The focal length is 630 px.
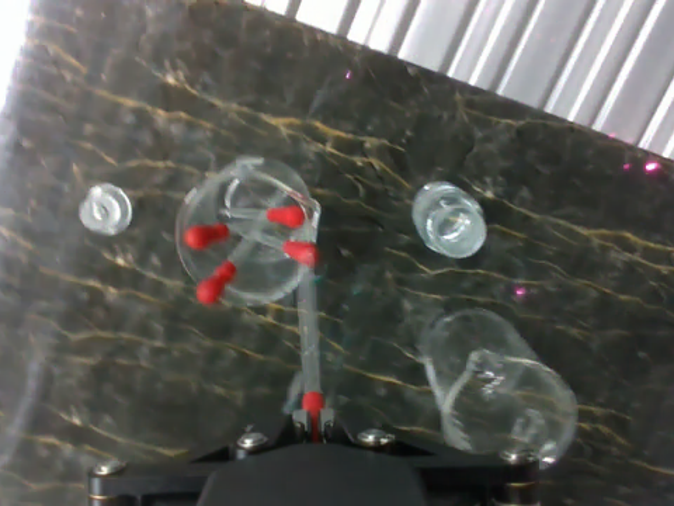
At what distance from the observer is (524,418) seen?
524mm

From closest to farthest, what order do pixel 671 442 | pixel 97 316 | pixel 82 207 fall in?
pixel 82 207 → pixel 97 316 → pixel 671 442

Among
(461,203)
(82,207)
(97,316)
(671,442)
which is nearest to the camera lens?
(461,203)

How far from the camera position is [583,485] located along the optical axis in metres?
0.56

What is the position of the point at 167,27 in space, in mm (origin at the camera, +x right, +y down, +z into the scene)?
(-123, -164, 460)

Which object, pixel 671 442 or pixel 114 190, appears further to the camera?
pixel 671 442

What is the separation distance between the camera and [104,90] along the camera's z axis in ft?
1.54

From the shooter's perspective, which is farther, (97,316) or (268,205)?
(97,316)

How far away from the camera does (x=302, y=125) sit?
47.9cm

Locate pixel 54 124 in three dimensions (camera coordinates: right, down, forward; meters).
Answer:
(-0.213, -0.097, 0.476)

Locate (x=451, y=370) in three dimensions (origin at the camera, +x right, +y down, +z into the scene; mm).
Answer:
(94, 97, 526)

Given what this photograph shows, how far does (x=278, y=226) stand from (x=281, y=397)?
16.1 centimetres

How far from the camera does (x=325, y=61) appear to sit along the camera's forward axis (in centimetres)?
46.8

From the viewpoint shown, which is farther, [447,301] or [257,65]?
[447,301]

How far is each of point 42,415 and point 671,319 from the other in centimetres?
52.7

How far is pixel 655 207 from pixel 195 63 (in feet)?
1.21

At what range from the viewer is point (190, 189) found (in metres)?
0.49

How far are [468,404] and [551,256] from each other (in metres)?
0.14

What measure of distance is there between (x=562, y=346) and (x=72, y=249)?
1.325 ft

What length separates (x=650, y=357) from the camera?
532 millimetres

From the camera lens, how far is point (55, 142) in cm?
47.9

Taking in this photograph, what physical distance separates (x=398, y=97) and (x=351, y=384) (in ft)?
0.77

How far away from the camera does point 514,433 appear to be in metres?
0.53
